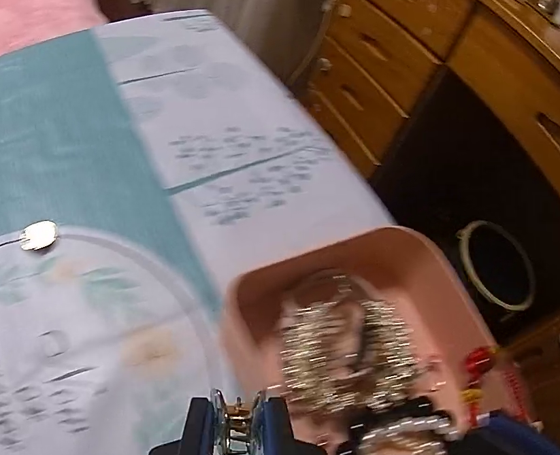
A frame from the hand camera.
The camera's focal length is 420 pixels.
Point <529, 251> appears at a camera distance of 97.9 centimetres.
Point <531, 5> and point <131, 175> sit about 90.4 centimetres from each other.
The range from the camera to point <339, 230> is 28.1 centimetres.
